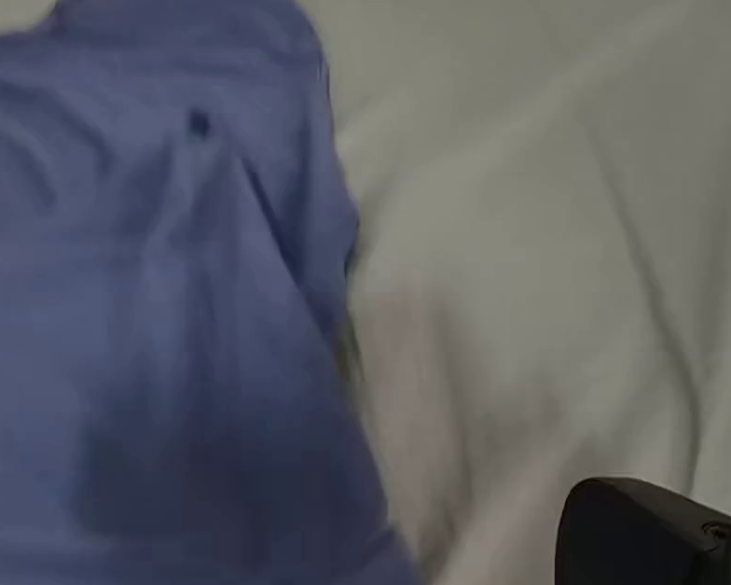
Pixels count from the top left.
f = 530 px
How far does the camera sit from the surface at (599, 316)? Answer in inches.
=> 8.1 inches
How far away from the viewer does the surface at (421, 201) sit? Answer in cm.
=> 23.4 centimetres
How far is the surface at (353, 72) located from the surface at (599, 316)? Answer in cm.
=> 18.1 centimetres
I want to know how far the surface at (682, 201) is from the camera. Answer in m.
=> 0.233 metres
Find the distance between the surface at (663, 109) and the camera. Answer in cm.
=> 26.2 centimetres
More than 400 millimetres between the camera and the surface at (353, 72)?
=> no
